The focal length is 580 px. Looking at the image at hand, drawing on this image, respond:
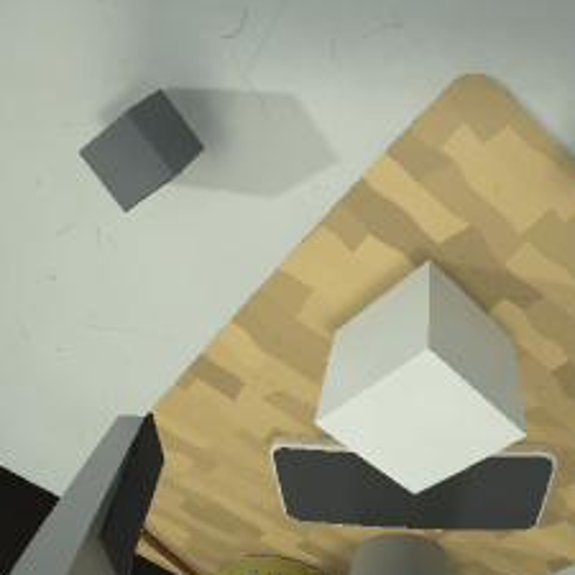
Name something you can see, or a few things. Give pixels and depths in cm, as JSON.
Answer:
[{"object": "block", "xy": [422, 382], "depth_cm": 18.3}, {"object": "phone", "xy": [376, 499], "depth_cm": 29.7}, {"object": "cube", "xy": [141, 149], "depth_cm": 18.9}, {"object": "pen", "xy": [177, 563], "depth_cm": 39.6}]

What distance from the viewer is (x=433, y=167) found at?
7.80 inches

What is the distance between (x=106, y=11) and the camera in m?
0.192

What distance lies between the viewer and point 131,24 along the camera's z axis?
0.193 m

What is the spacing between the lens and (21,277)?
275 mm

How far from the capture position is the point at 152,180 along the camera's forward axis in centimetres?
19.5

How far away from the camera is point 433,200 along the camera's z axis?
20.5cm

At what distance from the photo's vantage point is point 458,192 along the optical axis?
0.201 metres

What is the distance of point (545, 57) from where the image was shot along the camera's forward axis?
168 millimetres
